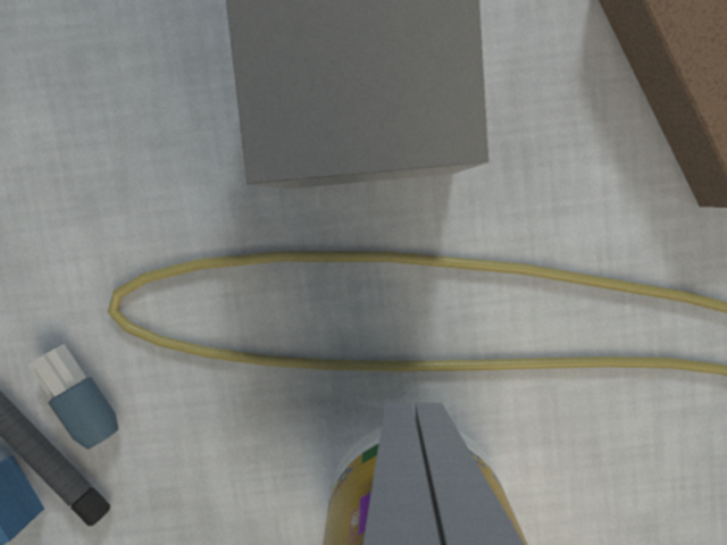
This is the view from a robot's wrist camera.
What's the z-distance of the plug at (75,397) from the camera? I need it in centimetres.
Around 19.4 cm.

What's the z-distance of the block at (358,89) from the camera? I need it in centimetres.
Around 13.2 cm.

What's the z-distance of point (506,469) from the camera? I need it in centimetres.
Around 20.8 cm.

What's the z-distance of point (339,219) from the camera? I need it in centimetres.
Around 19.7 cm.

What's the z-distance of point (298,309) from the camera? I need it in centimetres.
Around 20.1 cm.

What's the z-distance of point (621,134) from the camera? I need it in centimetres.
Around 19.1 cm.

